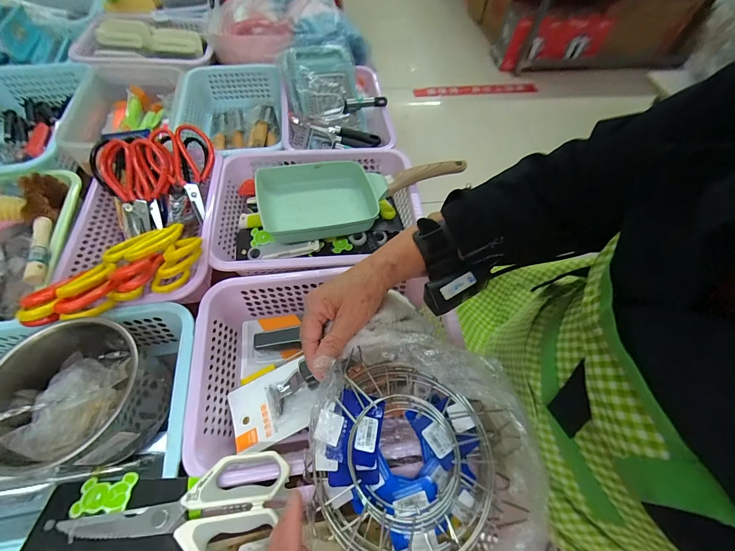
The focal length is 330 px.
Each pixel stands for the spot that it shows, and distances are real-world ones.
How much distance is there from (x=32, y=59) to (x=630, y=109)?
2788mm

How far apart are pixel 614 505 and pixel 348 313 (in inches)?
10.93

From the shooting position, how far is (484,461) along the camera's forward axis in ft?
1.03

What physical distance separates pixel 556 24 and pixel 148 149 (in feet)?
7.51

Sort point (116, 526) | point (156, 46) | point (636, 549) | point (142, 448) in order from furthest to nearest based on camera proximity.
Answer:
point (156, 46) → point (142, 448) → point (116, 526) → point (636, 549)

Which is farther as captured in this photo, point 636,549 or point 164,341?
point 164,341

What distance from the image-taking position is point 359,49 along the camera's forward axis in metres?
0.83

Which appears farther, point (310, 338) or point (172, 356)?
point (172, 356)

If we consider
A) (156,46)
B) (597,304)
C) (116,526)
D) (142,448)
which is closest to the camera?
(597,304)

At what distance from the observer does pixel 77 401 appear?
37.1 cm

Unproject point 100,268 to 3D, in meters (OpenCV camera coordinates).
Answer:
(-0.375, -0.010, 0.459)

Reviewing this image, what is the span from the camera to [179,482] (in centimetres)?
33.8

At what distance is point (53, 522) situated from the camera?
1.038 ft

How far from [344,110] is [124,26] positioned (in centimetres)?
60.5

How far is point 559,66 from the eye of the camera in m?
2.03

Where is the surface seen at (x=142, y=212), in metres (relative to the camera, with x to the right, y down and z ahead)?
(-0.388, -0.109, 0.564)

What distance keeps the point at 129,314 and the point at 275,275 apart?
19.6 cm

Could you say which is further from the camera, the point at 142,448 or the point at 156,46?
the point at 156,46

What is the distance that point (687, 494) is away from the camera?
6.62 inches

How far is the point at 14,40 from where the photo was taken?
708 mm

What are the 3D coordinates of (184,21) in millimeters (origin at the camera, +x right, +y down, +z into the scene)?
(-478, -661, 851)

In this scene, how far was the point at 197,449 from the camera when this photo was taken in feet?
1.19

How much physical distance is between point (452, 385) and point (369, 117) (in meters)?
0.61
